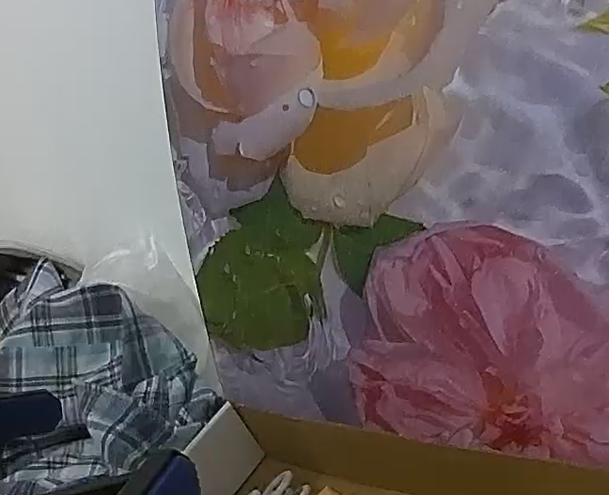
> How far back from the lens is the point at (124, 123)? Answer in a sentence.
Seen from the camera, the point at (124, 123) lies at a depth of 0.398m.
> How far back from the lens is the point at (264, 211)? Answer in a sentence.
Seen from the camera, the point at (264, 211) lies at a depth of 0.279m.
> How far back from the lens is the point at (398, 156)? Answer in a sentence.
Seen from the camera, the point at (398, 156) lies at a depth of 0.220m.
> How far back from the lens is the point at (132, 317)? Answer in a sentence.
Seen from the camera, the point at (132, 317) lies at a depth of 0.387m.
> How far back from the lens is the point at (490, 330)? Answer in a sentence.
Seen from the camera, the point at (490, 330) lies at a depth of 0.211m.
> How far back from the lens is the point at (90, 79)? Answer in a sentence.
Seen from the camera, the point at (90, 79) lies at a depth of 0.402m.
